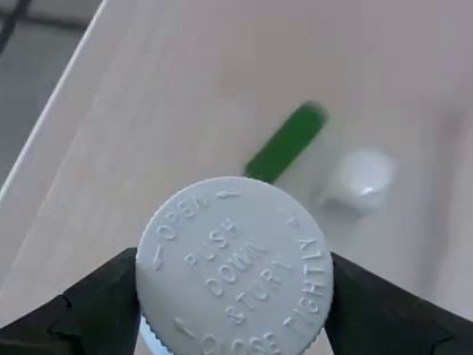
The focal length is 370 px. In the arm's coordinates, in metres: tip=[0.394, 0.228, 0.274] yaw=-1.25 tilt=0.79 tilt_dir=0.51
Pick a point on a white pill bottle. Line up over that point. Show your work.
White pill bottle: pixel (233, 277)
Going straight down, the gripper lands at: (236, 270)
Gap right in the image: about 0.000 m
Gap up in the image: about -0.005 m
Image right, in the arm's axes = (cos(yaw), sin(yaw)) = (cos(-1.25), sin(-1.25)) = (0.315, -0.949)
Image up, in the arm's axes = (-sin(yaw), cos(yaw)) = (0.949, 0.315)
Move = gap right * image right + gap up * image up = 0.000 * (0.315, -0.949) + (-0.005) * (0.949, 0.315) = (-0.005, -0.002) m
Goal = tip + move = (0.394, 0.228) + (-0.005, -0.002) = (0.389, 0.226) m
Length of the move = sqrt((-0.005)^2 + (-0.002)^2) = 0.005 m
Lined up before the move (within 0.02 m)? 0.005 < 0.02, so yes
